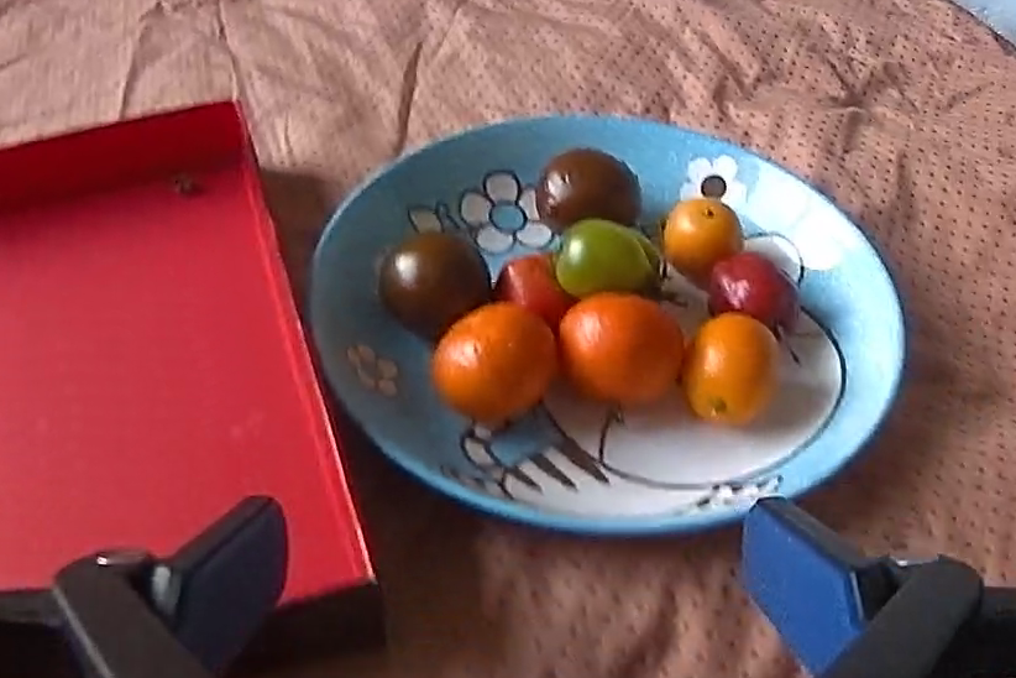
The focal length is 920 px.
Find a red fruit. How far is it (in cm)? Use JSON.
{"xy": [745, 283], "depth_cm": 30.7}
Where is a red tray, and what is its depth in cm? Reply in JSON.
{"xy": [10, 361], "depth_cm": 29.5}
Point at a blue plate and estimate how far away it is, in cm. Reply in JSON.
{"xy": [574, 468], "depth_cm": 28.0}
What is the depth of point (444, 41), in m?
0.462
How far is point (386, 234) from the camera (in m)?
0.340
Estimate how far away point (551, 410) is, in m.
0.299
